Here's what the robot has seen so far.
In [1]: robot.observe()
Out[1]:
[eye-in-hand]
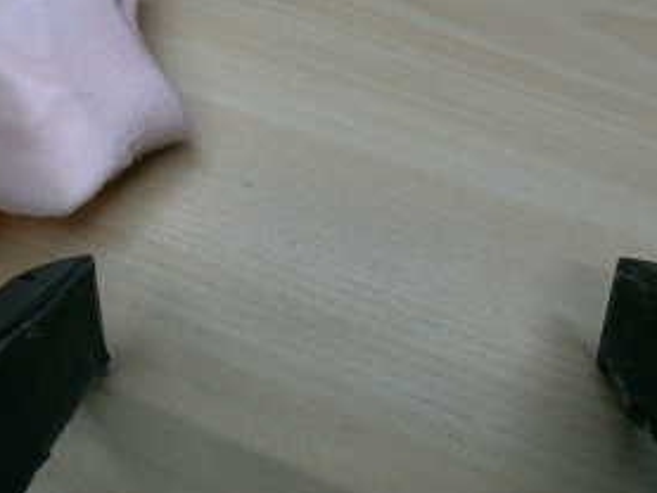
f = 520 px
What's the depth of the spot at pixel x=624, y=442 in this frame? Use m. Somewhere near 0.094 m.
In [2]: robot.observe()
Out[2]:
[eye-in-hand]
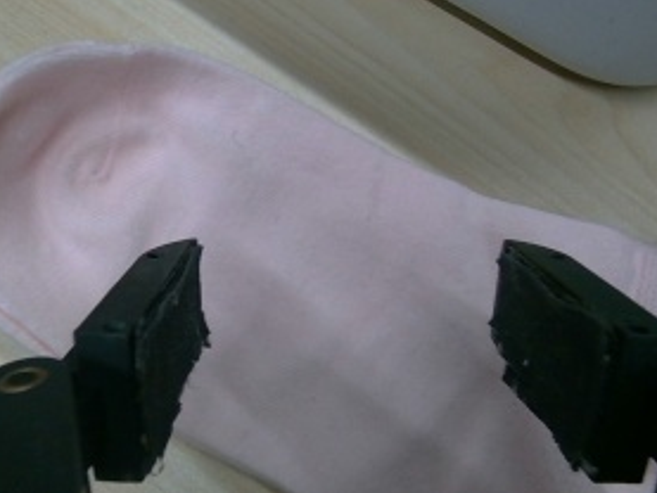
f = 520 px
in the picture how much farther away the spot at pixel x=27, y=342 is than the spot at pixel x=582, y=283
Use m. Approximately 0.040 m.
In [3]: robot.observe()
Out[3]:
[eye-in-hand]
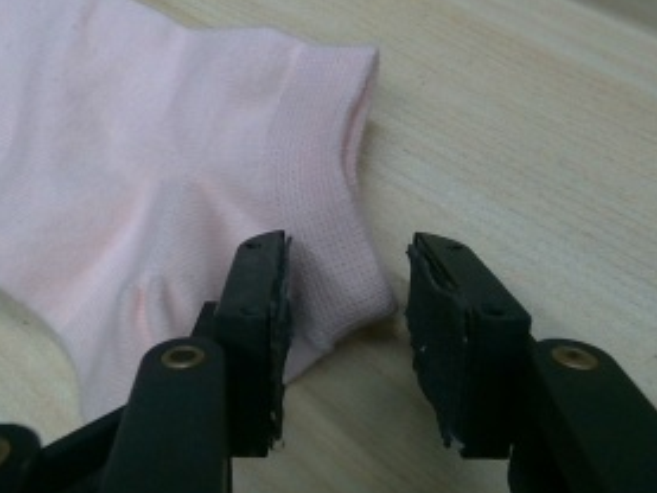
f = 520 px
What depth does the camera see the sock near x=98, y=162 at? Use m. Roughly 0.114 m from the viewpoint.
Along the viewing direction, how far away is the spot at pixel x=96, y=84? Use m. 0.125 m, roughly.
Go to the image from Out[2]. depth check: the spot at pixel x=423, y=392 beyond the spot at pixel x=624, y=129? No.
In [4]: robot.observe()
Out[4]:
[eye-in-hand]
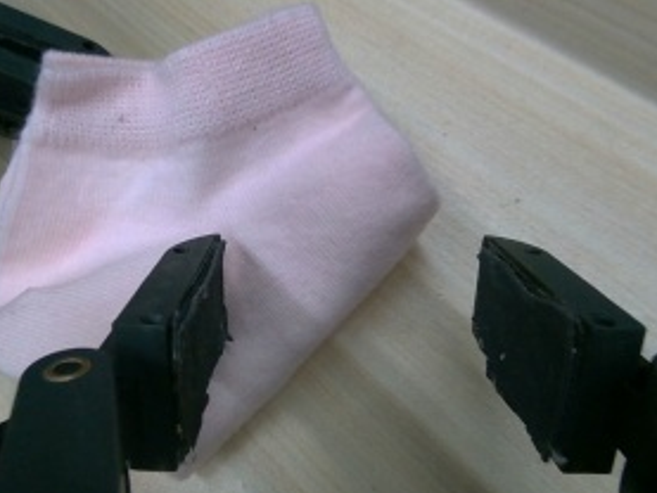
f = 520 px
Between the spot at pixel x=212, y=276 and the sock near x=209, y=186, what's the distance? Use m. Roughly 0.043 m.
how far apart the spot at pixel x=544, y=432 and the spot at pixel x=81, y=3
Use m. approx 0.189 m
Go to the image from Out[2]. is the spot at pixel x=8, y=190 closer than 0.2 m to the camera Yes.
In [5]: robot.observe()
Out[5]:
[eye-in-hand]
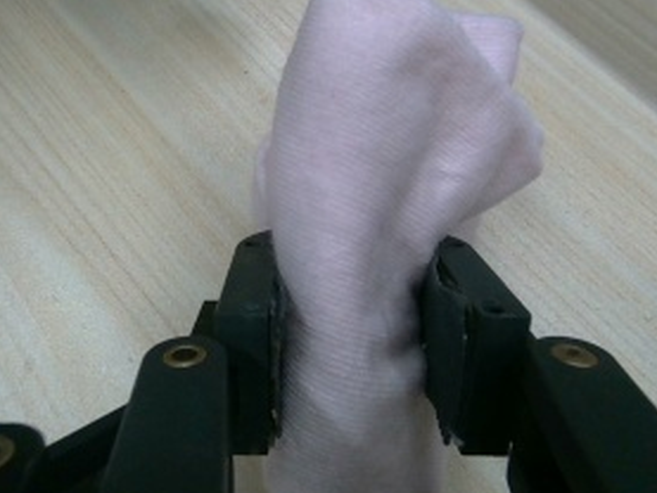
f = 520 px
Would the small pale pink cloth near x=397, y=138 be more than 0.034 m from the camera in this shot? Yes.
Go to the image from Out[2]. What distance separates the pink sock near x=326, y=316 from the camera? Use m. Around 0.124 m.
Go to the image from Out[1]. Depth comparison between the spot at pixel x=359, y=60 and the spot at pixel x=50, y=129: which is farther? The spot at pixel x=359, y=60, it's more distant.
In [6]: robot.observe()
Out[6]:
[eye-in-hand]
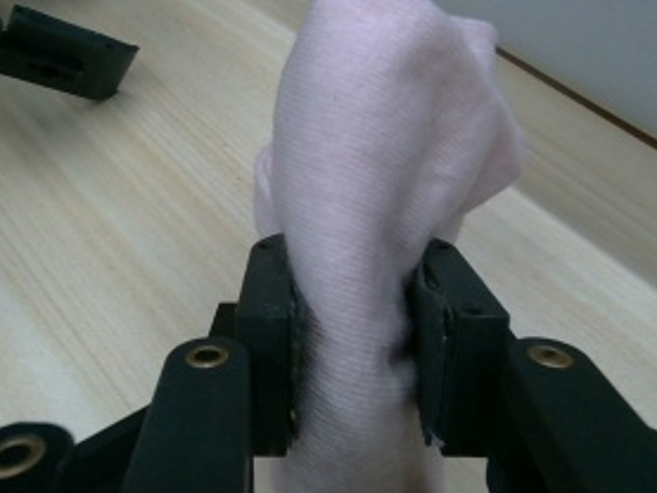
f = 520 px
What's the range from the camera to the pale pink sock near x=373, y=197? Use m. Estimated at 0.081 m.
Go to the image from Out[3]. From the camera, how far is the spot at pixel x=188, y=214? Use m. Maybe 0.102 m.
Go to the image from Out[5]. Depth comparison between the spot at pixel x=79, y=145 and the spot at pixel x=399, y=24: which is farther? The spot at pixel x=79, y=145, I'd say.
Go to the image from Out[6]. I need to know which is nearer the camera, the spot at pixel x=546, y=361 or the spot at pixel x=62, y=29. the spot at pixel x=546, y=361
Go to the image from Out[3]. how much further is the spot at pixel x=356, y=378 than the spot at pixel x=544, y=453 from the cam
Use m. Around 0.047 m, I think.
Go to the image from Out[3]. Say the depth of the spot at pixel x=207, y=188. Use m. I'd say 0.106 m.
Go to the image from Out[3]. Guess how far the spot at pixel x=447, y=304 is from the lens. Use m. I'd estimate 0.076 m.
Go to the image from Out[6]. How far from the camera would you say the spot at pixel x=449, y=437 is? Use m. Depth: 0.077 m.
